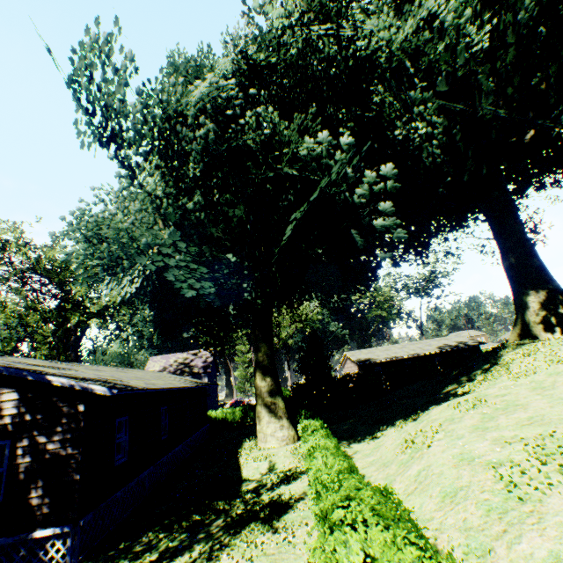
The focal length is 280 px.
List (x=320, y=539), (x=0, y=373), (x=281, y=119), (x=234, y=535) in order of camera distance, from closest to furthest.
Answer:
(x=320, y=539), (x=234, y=535), (x=0, y=373), (x=281, y=119)

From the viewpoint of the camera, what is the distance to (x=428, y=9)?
1496 centimetres

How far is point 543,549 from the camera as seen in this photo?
14.8 feet

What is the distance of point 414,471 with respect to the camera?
8.27 metres

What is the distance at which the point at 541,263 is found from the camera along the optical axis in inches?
652

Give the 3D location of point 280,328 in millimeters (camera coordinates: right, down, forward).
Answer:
(-277, 9880, 59094)

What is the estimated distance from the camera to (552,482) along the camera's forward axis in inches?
226

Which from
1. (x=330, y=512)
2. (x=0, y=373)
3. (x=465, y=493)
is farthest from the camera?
(x=0, y=373)

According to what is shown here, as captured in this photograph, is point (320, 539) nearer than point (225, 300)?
Yes

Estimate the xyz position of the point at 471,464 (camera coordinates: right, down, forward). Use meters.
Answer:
(4.91, 4.75, 7.29)

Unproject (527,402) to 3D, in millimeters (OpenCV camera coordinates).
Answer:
(8734, 4297, 10000)

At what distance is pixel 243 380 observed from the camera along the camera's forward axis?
79750 millimetres

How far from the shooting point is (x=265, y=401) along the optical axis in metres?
17.5

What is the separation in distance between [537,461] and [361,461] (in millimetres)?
7023

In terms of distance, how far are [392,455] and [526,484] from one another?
5.43 meters

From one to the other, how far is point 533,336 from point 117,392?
21.3 m

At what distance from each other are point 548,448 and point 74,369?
54.0 feet

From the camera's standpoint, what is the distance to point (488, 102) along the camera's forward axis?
1328 cm

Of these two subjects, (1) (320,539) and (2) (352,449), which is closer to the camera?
(1) (320,539)

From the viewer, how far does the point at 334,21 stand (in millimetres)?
11164

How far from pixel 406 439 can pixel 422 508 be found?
398cm

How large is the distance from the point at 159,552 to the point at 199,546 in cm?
110

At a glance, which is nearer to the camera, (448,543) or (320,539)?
(320,539)
